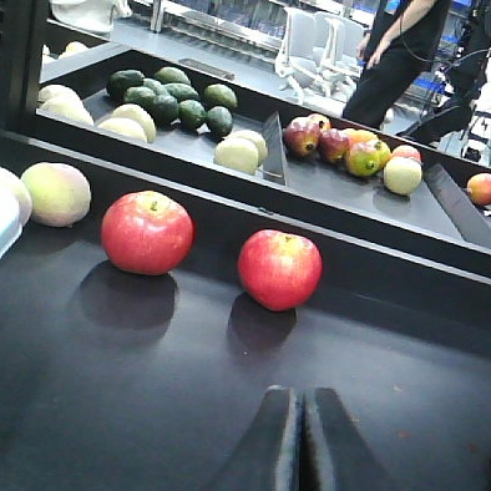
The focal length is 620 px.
Q: Would the red apple appear on the right or left if this photo were shown mirrored?
A. right
B. left
A: A.
Q: Between the red apple and the image centre, which has the larger pixel x-coordinate, the object or the centre?
A. the object
B. the centre
A: B.
